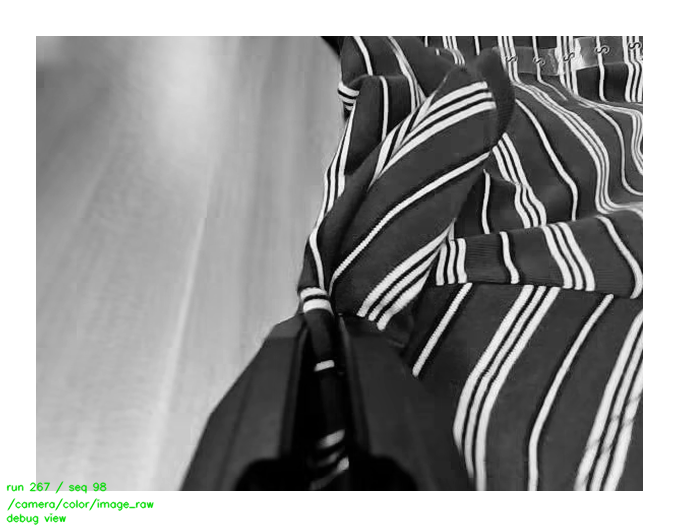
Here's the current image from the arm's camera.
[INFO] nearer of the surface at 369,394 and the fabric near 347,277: The surface at 369,394
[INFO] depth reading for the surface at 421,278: 0.101 m
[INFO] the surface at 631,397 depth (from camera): 0.088 m
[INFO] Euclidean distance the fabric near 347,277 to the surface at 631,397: 0.091 m
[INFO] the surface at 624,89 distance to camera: 0.216 m
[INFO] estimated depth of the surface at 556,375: 0.093 m
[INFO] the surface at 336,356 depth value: 0.085 m
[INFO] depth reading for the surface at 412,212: 0.105 m
